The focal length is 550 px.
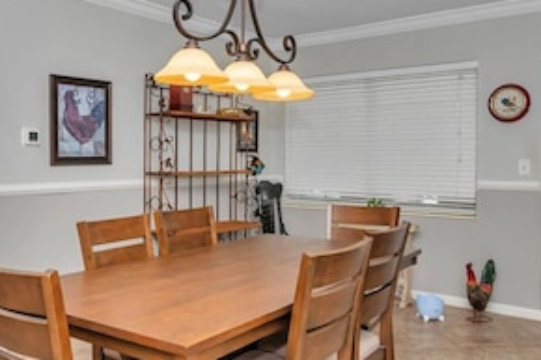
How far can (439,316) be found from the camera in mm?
4197

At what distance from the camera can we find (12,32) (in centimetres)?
332

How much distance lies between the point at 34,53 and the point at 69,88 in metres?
0.33

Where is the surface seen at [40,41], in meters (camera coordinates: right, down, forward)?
(-1.51, -0.90, 3.48)

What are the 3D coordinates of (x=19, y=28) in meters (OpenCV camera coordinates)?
(-1.59, -0.96, 3.36)

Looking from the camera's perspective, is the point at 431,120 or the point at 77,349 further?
the point at 431,120

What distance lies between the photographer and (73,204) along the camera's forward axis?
3.74 meters

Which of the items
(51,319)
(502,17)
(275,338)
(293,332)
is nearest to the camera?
(51,319)

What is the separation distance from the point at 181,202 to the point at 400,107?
6.76 ft

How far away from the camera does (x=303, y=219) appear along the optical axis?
17.8 feet

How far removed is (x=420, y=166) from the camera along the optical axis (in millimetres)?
4793

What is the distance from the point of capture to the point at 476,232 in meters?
4.50

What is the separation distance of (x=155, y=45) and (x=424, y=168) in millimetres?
2456

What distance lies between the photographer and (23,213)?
343 centimetres

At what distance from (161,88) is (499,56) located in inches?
104

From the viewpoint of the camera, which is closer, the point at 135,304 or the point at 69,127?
the point at 135,304

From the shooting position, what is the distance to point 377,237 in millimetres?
2073

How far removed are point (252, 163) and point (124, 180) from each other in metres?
1.46

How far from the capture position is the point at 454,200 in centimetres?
465

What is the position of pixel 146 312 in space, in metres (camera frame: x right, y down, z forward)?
(-0.38, 0.39, 1.65)

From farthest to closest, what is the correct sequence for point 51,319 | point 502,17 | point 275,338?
1. point 502,17
2. point 275,338
3. point 51,319

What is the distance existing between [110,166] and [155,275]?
6.65 feet

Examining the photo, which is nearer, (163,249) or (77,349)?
(163,249)
